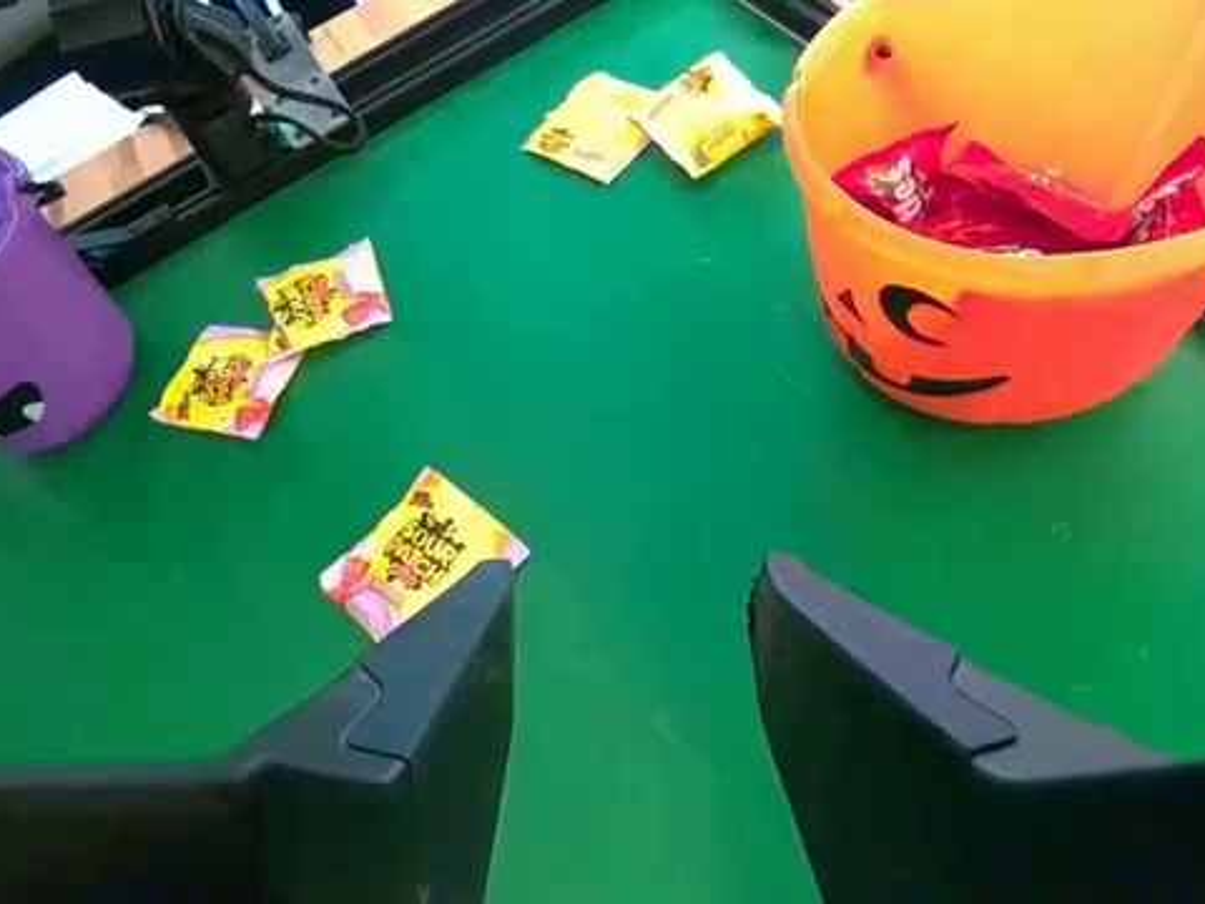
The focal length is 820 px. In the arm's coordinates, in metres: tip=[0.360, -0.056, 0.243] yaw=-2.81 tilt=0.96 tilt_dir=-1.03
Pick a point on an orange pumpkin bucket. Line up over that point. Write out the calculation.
Orange pumpkin bucket: pixel (1028, 227)
Where the gripper would land: (766, 837)
Error right in the image ≈ 0.148 m
Error up in the image ≈ 0.237 m
Image right, in the arm's axes = (cos(yaw), sin(yaw)) = (cos(-2.81), sin(-2.81)) = (-0.946, -0.326)
Image up, in the arm's axes = (-sin(yaw), cos(yaw)) = (0.326, -0.946)
Move = error right × image right + error up × image up = 0.148 × (-0.946, -0.326) + 0.237 × (0.326, -0.946) = (-0.063, -0.272) m
Target = tip + move = (0.360, -0.056) + (-0.063, -0.272) = (0.297, -0.328) m
Distance to move = √((-0.063)² + (-0.272)²) = 0.279 m
Lined up before the move (within 0.02 m)? 0.279 ≥ 0.02, so no
